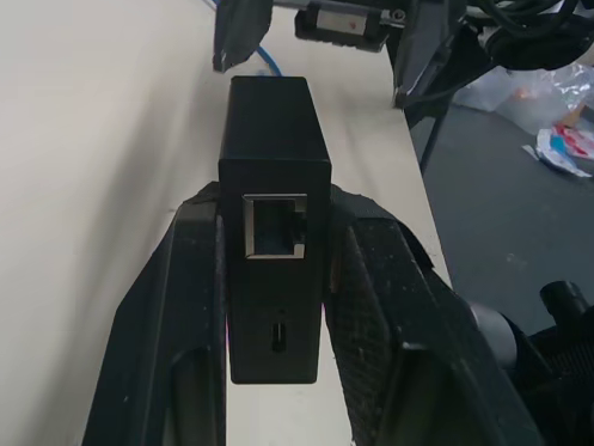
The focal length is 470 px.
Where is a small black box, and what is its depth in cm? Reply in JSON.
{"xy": [274, 158], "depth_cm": 7.7}
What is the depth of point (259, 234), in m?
0.083
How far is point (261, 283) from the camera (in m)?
0.085
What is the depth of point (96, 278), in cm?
20.6
